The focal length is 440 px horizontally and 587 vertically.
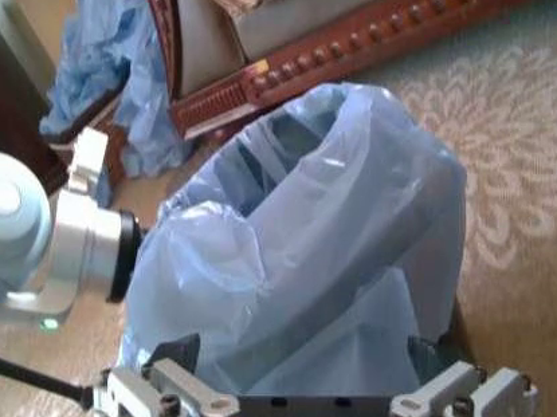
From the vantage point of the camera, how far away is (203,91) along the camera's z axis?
3.390 feet

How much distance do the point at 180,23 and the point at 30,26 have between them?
5.368ft

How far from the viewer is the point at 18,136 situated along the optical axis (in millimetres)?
1966

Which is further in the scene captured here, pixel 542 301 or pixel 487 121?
pixel 487 121

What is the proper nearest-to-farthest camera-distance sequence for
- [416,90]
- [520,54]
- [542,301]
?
[542,301] < [520,54] < [416,90]

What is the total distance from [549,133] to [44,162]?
2.045 m

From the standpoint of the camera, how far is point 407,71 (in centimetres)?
91.7

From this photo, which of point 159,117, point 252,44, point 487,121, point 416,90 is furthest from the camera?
point 159,117

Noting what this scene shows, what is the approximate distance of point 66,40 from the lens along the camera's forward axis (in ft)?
5.342

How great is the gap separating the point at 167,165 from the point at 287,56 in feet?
1.850

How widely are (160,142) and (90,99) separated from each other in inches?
15.93

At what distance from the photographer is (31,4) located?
6.925 feet

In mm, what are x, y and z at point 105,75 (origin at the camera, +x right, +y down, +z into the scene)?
(-597, -344, 1498)

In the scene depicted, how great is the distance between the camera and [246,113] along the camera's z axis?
1008mm

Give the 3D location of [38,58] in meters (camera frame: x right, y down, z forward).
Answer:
(-1.236, -0.580, 2.227)

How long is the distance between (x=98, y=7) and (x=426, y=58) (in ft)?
3.618

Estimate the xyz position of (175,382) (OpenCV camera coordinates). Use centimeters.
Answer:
(-3.5, 4.4, 14.6)

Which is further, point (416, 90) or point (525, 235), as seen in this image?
point (416, 90)

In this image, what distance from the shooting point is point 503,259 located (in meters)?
0.508

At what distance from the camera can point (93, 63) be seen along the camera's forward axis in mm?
1495

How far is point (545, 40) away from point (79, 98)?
138.5 centimetres

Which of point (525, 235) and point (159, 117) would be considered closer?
point (525, 235)

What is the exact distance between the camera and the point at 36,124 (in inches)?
80.71
